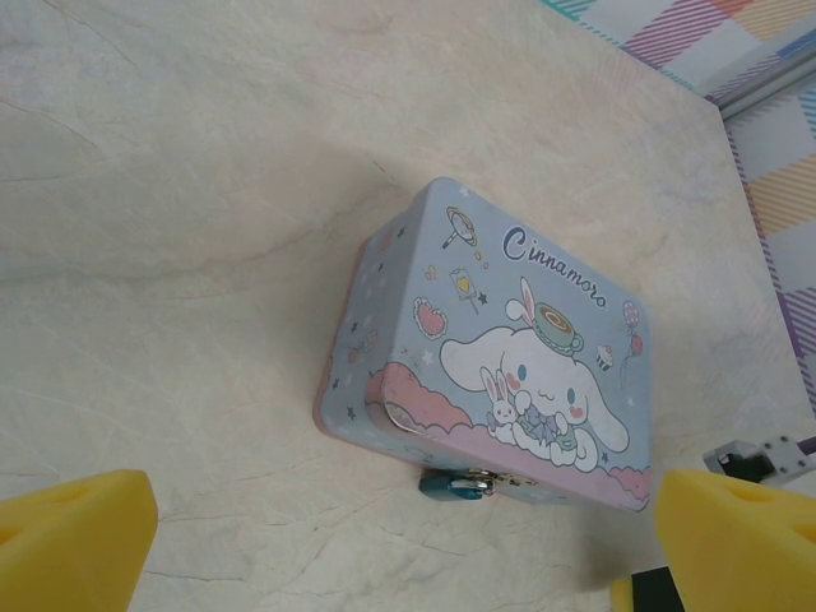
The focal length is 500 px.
1. To place the padlock at (457, 483) at the pale blue cartoon tin at (510, 332), would a person move it down or up in the picture?
up
2. From the camera's view, is my hand to the right of the pale blue cartoon tin at (510, 332)?
no
3. Say the robot moves its gripper 6.5 cm forward in the direction it's pointing. Would the fingertips end up past where they'd be level with the pale blue cartoon tin at (510, 332)?
no
4. Along the horizontal axis, is the padlock at (457, 483) left of the end effector?
no
